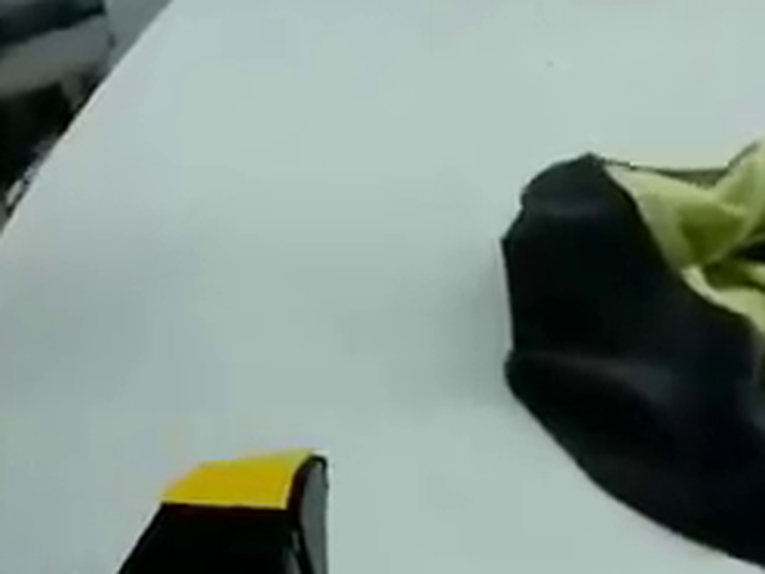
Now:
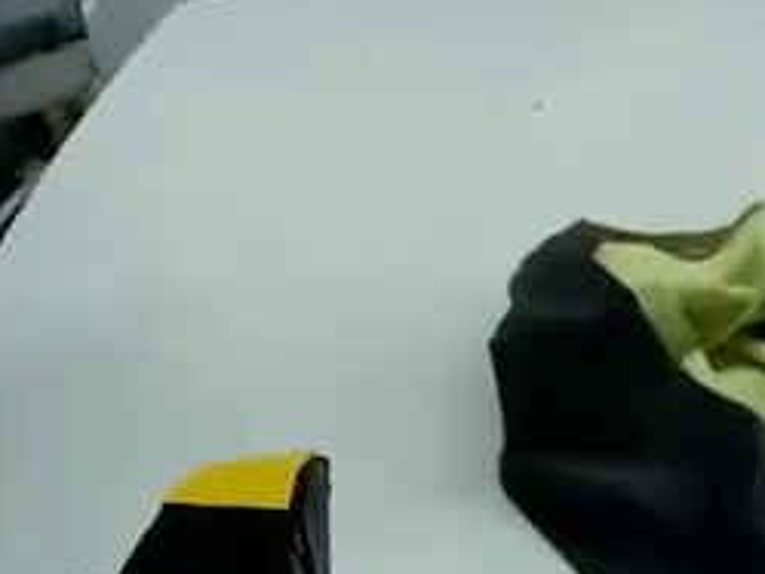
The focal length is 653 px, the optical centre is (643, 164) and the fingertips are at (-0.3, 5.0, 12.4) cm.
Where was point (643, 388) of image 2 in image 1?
[645, 293]
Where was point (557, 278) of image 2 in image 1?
[566, 188]
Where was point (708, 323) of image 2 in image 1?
[705, 240]
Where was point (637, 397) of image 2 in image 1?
[638, 301]
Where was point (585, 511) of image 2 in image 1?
[584, 404]
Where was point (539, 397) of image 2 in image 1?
[547, 294]
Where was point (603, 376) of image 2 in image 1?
[608, 278]
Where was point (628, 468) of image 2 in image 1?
[626, 364]
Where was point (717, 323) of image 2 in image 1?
[714, 241]
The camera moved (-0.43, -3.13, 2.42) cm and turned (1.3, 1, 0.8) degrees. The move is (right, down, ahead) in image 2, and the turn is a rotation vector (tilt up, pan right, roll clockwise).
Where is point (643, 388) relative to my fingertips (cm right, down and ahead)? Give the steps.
Match in image 1: (645, 293)
Lens distortion: too large to triangulate
Estimated depth ≈ 26.9 cm
Right of the camera ≈ 0.0 cm
Down from the camera ≈ 9.6 cm
From the fingertips = (right, down, depth) - fingertips = (0.0, 9.6, 26.9) - (-0.3, 5.0, 12.4) = (0.3, 4.6, 14.5) cm
Would the fingertips close on that exact spot? no
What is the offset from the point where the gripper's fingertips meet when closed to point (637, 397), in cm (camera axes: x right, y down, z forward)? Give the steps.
Match in image 1: (638, 301)
Lens distortion: too large to triangulate
Estimated depth ≈ 26.5 cm
Right of the camera ≈ -0.3 cm
Down from the camera ≈ 9.9 cm
From the fingertips = (right, down, depth) - fingertips = (-0.3, 9.9, 26.5) - (-0.3, 5.0, 12.4) = (0.0, 4.9, 14.1) cm
Would the fingertips close on that exact spot? no
